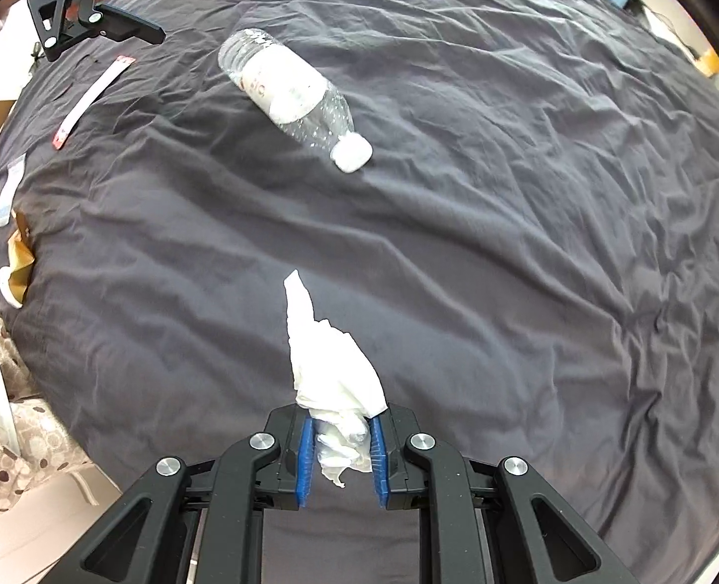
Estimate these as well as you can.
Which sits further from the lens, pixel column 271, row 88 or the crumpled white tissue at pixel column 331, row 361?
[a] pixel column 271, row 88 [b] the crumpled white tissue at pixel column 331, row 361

a

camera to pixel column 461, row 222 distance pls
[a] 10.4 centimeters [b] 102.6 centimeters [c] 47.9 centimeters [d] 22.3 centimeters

d

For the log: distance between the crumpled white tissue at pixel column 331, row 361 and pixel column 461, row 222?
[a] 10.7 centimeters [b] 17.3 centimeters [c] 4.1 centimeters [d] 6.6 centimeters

b

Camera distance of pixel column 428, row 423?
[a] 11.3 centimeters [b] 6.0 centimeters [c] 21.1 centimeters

c

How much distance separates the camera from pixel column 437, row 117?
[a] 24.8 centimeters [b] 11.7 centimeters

a

